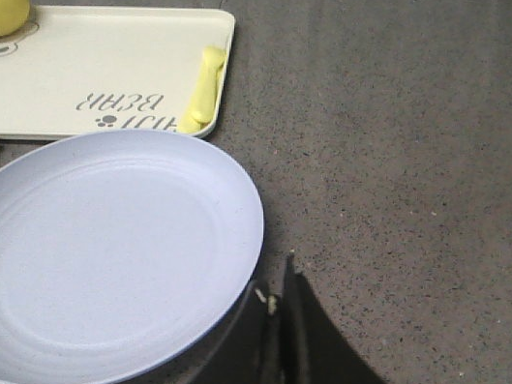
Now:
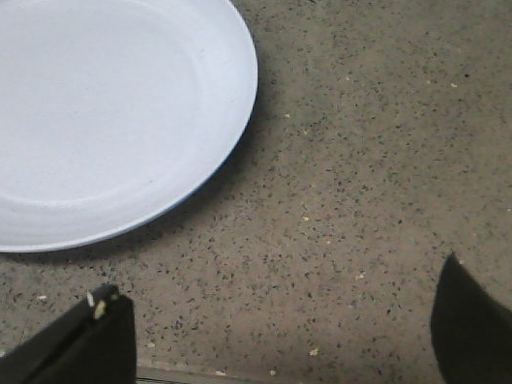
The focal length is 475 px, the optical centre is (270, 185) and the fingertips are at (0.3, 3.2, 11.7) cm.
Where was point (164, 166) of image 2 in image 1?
[188, 304]
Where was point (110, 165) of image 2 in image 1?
[142, 308]
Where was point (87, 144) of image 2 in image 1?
[123, 291]
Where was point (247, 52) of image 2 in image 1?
[254, 200]
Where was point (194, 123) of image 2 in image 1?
[212, 264]
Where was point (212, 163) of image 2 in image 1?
[229, 299]
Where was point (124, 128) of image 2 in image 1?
[154, 274]
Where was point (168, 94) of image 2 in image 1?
[190, 241]
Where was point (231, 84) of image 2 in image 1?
[243, 228]
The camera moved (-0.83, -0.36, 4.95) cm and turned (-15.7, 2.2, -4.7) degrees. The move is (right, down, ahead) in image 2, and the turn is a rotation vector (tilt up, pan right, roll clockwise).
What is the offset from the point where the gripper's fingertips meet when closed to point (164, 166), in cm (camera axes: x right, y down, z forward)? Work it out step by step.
In image 1: (188, 304)
Lens distortion: small
With the camera's turn undone = (188, 304) rotated by (15.7, -2.2, 4.7) degrees = (168, 164)
Disparity in x = 168 − 164 = 4 px, too small to triangulate
Depth by eye ≈ 27.8 cm
Right of the camera = (x − centre x) × depth ÷ focal length = (164 − 270) × 27.8 ÷ 475 = -6.2 cm
Down from the camera = (y − centre y) × depth ÷ focal length = (166 − 185) × 27.8 ÷ 475 = -1.1 cm
From the fingertips = (right, down, depth) − fingertips = (-6.2, -1.1, 27.8) − (0.3, 3.2, 11.7) = (-6.5, -4.3, 16.1) cm
Between the fingers? no
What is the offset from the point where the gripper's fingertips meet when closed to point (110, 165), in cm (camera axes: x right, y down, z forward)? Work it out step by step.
In image 1: (142, 308)
Lens distortion: small
With the camera's turn undone = (142, 308) rotated by (15.7, -2.2, 4.7) degrees = (122, 165)
Disparity in x = 122 − 110 = 12 px
Pixels from centre = 122 − 270 = -148 px
Depth = (focal length × move right − pixels from centre × move ahead) ÷ disparity = (475 × (-0.83) − (-148) × 4.95) ÷ 12 = (-394.25 − (-732.6)) ÷ 12 = 338.35 ÷ 12 = 28.2 cm
Right of the camera = (x − centre x) × depth ÷ focal length = (110 − 270) × 28.2 ÷ 475 = -9.5 cm
Down from the camera = (y − centre y) × depth ÷ focal length = (165 − 185) × 28.2 ÷ 475 = -1.2 cm
From the fingertips = (right, down, depth) − fingertips = (-9.5, -1.2, 28.2) − (0.3, 3.2, 11.7) = (-9.8, -4.4, 16.5) cm
Between the fingers? no
